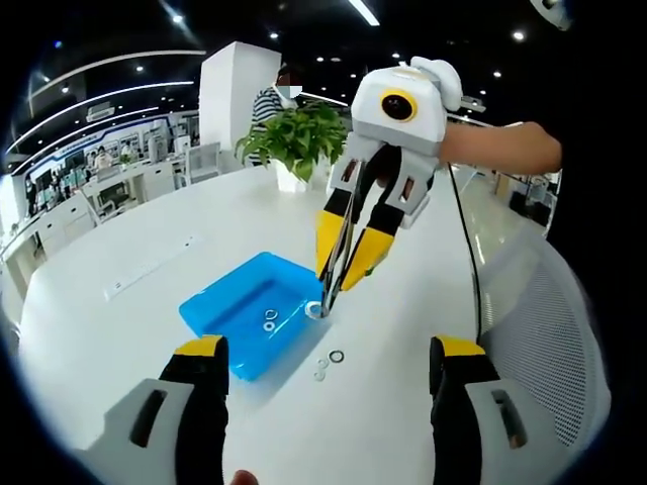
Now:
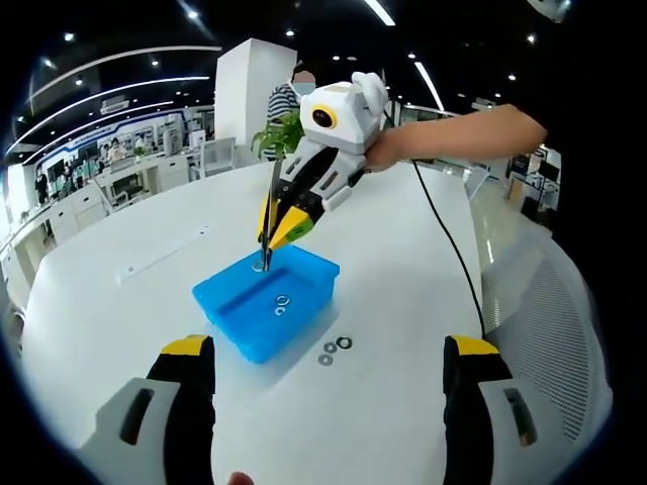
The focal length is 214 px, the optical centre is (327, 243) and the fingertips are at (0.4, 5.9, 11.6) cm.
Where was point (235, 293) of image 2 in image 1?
[222, 309]
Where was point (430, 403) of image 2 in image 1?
[422, 412]
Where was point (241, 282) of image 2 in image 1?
[227, 297]
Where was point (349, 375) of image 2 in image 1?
[341, 388]
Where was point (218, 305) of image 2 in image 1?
[206, 322]
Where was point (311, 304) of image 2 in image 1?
[301, 317]
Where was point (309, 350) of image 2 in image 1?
[301, 365]
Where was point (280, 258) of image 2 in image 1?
[265, 269]
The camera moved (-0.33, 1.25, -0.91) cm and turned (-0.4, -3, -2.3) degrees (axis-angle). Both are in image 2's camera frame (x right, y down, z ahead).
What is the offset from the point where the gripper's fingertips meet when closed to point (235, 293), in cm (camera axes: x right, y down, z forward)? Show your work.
In image 1: (222, 309)
Lens distortion: too large to triangulate
Depth by eye ≈ 28.3 cm
Right of the camera ≈ -13.4 cm
Down from the camera ≈ 7.3 cm
Offset = (right, down, depth) - fingertips = (-13.4, 7.3, 28.3) - (0.4, 5.9, 11.6) = (-13.8, 1.4, 16.7) cm
Between the fingers? no
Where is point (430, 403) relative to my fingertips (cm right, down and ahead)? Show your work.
In image 1: (422, 412)
Lens distortion: too large to triangulate
Depth by eye ≈ 16.2 cm
Right of the camera ≈ 11.1 cm
Down from the camera ≈ 17.4 cm
Offset = (right, down, depth) - fingertips = (11.1, 17.4, 16.2) - (0.4, 5.9, 11.6) = (10.7, 11.5, 4.6) cm
Between the fingers? no
